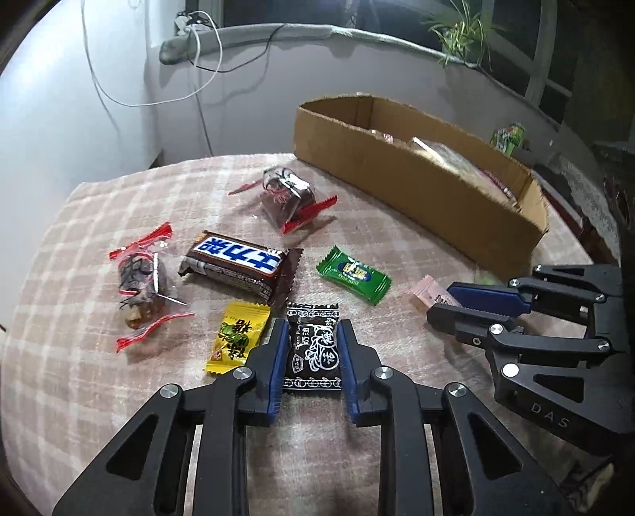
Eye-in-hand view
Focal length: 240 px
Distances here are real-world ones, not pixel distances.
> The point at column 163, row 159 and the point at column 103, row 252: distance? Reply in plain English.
56.9 cm or so.
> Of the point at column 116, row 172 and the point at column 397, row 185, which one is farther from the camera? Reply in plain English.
The point at column 116, row 172 lies farther out.
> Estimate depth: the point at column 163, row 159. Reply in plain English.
56.7 cm from the camera.
